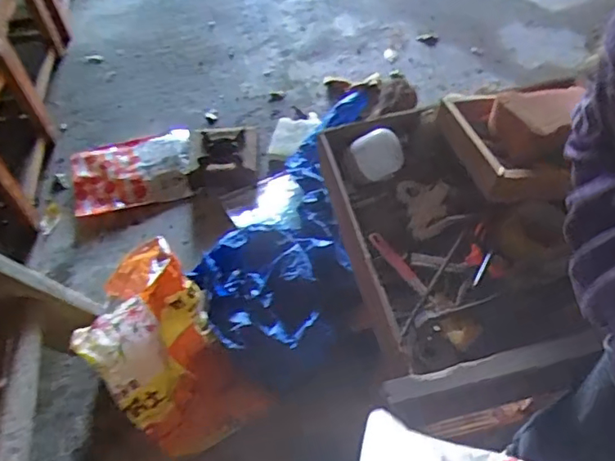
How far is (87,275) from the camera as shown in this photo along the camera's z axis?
1.437 metres

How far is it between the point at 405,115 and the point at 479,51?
1.203 m

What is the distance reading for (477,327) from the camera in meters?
0.777

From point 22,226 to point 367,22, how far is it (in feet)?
4.592

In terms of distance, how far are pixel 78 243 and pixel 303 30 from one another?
1.145m

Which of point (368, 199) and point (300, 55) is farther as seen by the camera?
point (300, 55)

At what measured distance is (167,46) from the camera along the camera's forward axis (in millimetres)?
1957

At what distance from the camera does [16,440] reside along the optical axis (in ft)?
2.616

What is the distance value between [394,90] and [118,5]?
3.654 ft

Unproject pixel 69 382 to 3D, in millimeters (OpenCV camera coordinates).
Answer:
(-538, 343, 1252)

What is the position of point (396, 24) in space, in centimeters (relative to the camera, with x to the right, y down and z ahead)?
(33.7, -78.1, 210.0)

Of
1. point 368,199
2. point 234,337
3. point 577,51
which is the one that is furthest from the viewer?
point 577,51

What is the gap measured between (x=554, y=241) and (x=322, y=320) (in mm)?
516

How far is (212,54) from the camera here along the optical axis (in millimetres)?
1950

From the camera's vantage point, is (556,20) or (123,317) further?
(556,20)

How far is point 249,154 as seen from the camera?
1.541m

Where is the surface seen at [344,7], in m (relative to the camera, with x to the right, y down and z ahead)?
(0.146, -0.874, 2.169)

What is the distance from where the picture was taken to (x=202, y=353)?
1128mm

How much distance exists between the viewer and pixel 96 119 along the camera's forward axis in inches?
68.15

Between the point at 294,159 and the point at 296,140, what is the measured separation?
0.366ft

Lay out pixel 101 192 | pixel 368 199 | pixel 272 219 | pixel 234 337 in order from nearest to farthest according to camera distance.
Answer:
pixel 368 199, pixel 234 337, pixel 272 219, pixel 101 192

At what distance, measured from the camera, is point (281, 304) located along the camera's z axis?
3.728ft

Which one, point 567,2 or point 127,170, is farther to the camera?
point 567,2
